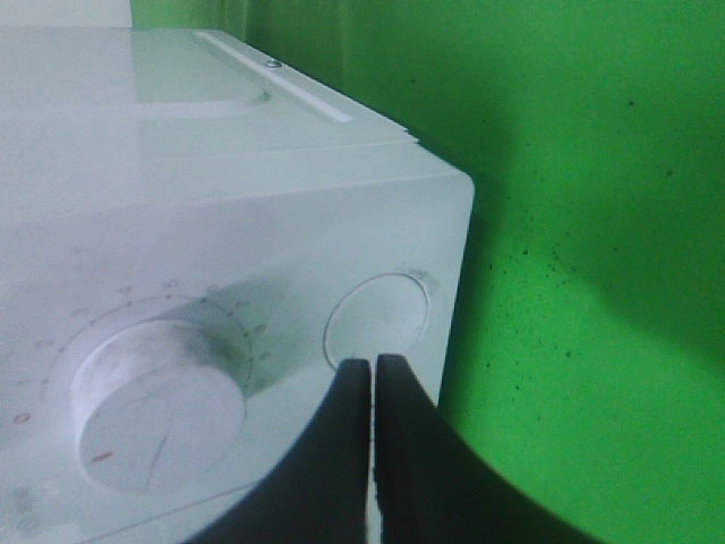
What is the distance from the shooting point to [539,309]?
0.166 m

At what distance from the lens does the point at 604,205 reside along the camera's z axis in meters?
0.143

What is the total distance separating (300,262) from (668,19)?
0.100 meters

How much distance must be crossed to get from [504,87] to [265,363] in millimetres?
106

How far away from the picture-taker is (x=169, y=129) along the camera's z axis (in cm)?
16.3

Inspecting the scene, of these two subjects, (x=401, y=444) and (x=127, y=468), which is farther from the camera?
(x=127, y=468)

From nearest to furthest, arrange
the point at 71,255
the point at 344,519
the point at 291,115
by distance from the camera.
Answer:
the point at 344,519, the point at 71,255, the point at 291,115

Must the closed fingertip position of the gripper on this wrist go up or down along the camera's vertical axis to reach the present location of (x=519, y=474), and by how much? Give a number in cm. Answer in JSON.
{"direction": "down", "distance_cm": 4.0}

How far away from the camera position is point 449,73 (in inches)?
7.55

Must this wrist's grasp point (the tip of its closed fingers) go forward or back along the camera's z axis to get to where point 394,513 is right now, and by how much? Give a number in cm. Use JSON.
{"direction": "back", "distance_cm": 5.0}

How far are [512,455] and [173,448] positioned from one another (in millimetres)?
107

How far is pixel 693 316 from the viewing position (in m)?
0.125

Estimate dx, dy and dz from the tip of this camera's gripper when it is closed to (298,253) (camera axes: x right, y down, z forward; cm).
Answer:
(-1.6, -3.1, 1.9)

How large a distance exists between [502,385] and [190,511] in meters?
0.103

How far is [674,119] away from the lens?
125 mm

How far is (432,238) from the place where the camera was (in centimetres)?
15.7

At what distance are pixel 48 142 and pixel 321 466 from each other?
0.113 m

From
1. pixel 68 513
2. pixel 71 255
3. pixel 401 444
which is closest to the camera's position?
pixel 401 444

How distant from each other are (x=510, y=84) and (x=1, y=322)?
144 millimetres

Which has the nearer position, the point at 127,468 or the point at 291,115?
the point at 127,468

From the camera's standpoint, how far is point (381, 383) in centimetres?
10.3

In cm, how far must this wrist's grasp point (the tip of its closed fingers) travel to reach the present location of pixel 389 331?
4.5

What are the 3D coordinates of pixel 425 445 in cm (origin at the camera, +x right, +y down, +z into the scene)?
(0.9, 2.9, 8.3)

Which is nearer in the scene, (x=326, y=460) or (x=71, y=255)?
(x=326, y=460)

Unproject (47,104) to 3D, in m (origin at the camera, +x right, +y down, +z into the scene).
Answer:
(-0.093, -0.043, 0.168)

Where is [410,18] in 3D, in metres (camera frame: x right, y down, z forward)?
(0.017, -0.084, 0.206)

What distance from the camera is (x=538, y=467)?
17.3 cm
